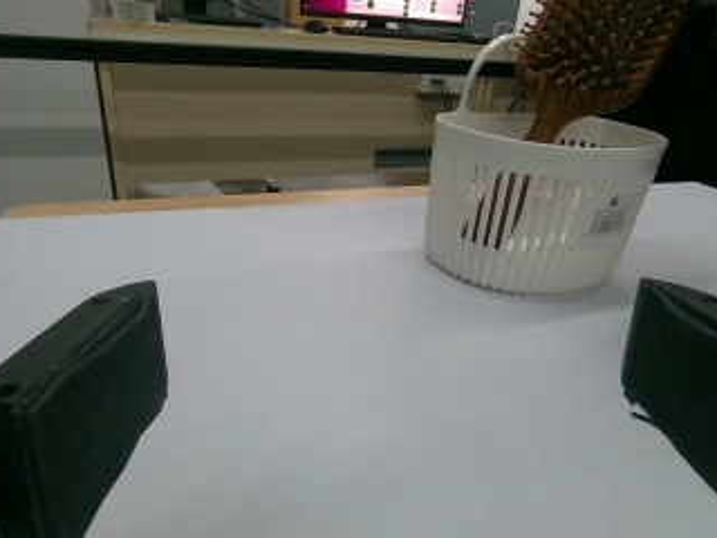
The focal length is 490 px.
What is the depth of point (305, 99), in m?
1.439
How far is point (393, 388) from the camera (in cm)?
23.3
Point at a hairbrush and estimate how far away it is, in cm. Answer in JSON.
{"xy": [583, 57], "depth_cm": 29.8}
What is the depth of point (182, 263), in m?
0.334
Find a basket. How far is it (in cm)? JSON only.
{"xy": [538, 214], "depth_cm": 29.5}
